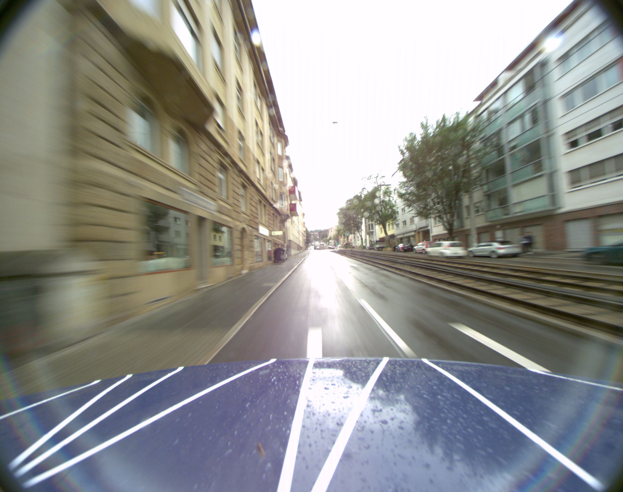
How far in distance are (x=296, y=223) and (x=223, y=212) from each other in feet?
120

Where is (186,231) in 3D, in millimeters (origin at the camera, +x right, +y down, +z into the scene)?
(-4239, -562, 7358)

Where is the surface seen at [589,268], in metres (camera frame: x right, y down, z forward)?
(13.77, 0.99, 10.88)

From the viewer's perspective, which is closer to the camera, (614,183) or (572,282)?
(572,282)

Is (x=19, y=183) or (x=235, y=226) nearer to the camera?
(x=19, y=183)

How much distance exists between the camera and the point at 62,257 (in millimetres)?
4095

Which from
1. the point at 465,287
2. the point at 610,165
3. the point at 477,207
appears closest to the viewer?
the point at 465,287

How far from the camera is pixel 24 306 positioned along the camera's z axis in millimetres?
3344

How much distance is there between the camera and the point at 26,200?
4.18 m

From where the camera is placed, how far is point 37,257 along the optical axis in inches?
163

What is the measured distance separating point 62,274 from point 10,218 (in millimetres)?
1928

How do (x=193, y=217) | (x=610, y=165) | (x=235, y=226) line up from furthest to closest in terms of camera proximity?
(x=610, y=165) > (x=235, y=226) > (x=193, y=217)

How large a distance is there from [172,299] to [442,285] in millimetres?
9361

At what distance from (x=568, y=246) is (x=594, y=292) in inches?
598

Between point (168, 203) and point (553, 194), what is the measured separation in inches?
993

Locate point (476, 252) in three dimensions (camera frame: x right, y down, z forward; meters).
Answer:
(14.53, 0.31, 19.34)

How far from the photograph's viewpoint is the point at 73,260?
4082mm

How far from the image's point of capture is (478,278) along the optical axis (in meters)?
9.55

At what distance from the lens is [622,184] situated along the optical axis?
13.2 meters

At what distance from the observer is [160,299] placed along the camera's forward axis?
5.91 metres

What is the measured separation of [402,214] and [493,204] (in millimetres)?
23396

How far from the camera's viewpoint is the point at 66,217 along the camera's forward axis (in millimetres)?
4118

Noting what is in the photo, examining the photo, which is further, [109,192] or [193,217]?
[193,217]
